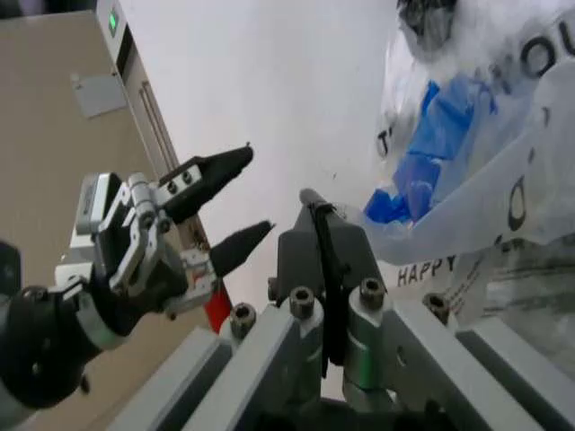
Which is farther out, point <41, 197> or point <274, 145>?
Point <41, 197>.

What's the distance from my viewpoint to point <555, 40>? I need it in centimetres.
27.1 cm.

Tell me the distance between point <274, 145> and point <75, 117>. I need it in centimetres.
178.5 cm.

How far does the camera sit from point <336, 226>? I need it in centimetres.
12.1 cm.

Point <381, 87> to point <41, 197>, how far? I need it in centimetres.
196.2 cm.

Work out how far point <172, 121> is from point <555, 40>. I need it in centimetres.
84.0 cm.

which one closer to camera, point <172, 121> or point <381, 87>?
Point <381, 87>.

